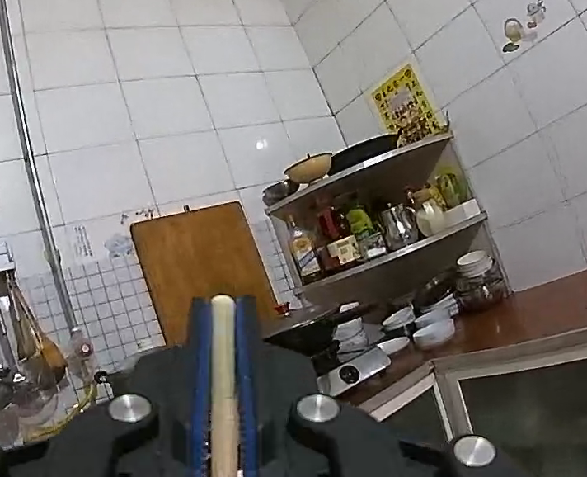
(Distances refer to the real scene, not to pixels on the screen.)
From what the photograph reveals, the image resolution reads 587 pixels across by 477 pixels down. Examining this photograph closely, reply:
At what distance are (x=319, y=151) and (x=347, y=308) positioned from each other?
900 millimetres

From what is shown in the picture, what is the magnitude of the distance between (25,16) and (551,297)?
2059 millimetres

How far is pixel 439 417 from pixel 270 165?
1.152m

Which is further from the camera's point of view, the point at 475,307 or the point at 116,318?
the point at 475,307

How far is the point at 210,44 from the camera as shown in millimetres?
2016

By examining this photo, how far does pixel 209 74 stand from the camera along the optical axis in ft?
6.455

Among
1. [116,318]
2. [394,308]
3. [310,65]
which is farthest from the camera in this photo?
[310,65]

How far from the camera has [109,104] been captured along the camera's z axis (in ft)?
5.543

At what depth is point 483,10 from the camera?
155.9cm

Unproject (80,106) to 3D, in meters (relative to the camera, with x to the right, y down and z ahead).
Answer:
(-0.740, -0.456, 1.620)

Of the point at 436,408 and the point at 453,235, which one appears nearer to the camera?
the point at 436,408

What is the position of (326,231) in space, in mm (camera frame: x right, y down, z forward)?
(121, -24, 1843)

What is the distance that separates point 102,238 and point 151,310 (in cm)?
27.9

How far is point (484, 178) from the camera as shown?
175.0 centimetres

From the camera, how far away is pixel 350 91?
2154mm

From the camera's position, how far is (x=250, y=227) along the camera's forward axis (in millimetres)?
1856

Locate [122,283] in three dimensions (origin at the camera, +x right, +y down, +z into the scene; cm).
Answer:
(-53.6, 15.0, 154.6)

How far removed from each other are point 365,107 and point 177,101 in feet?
2.626

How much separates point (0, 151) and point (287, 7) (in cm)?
155.3

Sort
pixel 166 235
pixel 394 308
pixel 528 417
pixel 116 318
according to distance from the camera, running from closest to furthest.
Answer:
pixel 528 417 < pixel 116 318 < pixel 166 235 < pixel 394 308

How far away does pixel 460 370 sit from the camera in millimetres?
1298

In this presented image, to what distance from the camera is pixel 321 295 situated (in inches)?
74.56

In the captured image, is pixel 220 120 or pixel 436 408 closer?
pixel 436 408
